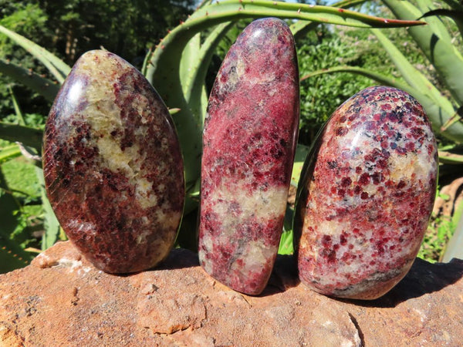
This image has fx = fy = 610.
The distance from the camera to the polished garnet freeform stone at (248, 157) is 35 centimeters.
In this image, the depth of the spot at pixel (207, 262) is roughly 38 centimeters.
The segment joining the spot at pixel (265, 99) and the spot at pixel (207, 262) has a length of 11 centimeters.
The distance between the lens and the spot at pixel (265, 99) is 34 centimeters.
